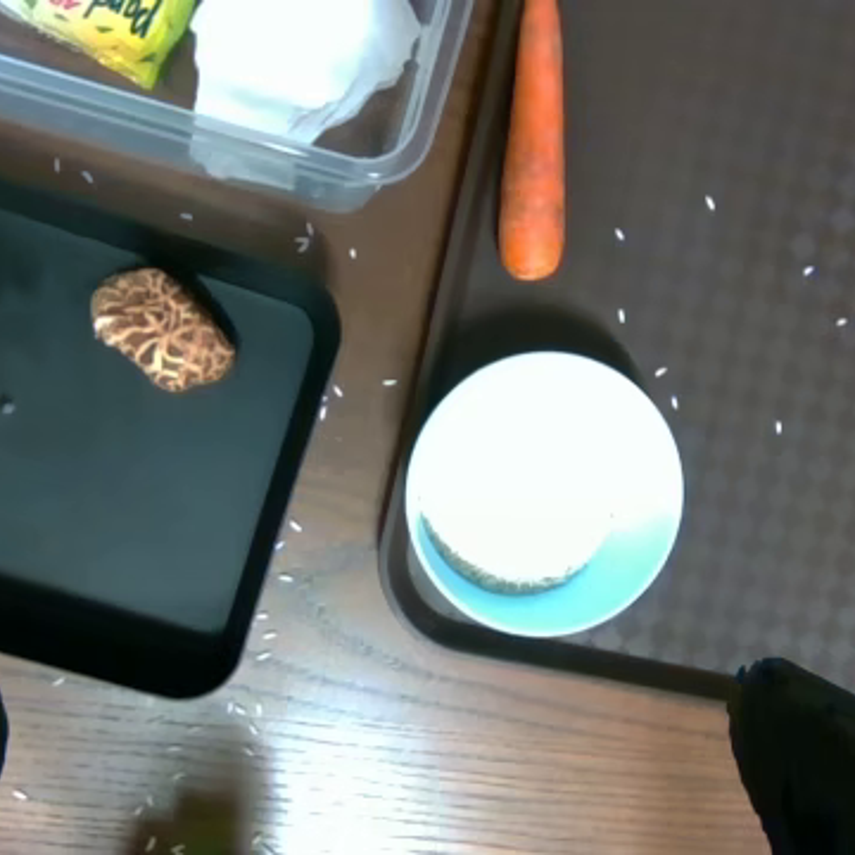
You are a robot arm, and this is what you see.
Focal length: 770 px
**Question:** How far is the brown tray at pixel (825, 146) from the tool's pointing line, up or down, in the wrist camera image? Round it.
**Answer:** The brown tray at pixel (825, 146) is 3cm up.

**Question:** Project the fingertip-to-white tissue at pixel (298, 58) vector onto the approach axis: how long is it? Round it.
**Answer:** About 29cm.

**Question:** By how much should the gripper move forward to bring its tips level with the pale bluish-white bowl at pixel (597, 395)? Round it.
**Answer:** 24cm more.

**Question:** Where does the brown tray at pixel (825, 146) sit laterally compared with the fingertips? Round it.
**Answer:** Around 23cm to the right.

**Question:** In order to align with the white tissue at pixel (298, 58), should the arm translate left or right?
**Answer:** The white tissue at pixel (298, 58)? left.

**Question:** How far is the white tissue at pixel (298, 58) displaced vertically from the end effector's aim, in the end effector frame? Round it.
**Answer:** 7cm up in the tool frame.

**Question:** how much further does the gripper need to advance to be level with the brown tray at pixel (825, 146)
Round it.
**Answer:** 33cm more.

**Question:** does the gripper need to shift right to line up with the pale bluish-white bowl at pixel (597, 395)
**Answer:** yes

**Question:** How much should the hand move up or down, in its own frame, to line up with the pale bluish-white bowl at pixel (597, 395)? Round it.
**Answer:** It's 6cm down in the gripper's frame.

